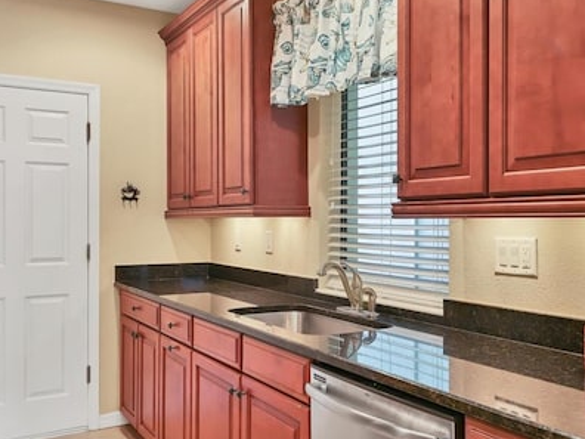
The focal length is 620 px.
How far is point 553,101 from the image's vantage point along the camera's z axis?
1467 mm

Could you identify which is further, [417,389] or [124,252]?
[124,252]

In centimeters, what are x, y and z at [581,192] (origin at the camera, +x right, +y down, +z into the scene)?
(66, -6, 141)

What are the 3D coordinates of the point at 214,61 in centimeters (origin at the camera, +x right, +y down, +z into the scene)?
(-41, -84, 331)

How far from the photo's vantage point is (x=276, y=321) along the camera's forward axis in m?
2.82

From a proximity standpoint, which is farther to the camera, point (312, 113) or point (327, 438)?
point (312, 113)

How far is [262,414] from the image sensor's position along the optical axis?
2232mm

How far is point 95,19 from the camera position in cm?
386

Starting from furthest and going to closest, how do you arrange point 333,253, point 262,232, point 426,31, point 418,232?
1. point 262,232
2. point 333,253
3. point 418,232
4. point 426,31

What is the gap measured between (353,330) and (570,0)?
1.48 m

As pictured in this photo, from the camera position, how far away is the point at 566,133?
144 centimetres

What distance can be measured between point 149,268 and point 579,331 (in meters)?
2.86

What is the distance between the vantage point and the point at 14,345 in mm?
3633

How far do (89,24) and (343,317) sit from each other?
2510 mm

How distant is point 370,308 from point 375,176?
0.58m

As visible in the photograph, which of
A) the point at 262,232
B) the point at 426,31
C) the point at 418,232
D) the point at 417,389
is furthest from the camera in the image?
the point at 262,232

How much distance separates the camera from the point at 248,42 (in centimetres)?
299

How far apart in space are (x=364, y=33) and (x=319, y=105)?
25.9 inches

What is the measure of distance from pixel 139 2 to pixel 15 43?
0.78 metres

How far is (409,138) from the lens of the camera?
6.22ft

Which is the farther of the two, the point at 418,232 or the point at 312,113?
the point at 312,113

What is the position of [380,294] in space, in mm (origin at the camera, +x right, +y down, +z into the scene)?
(374, 319, 2644)

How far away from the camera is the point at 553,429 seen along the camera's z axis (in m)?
1.19
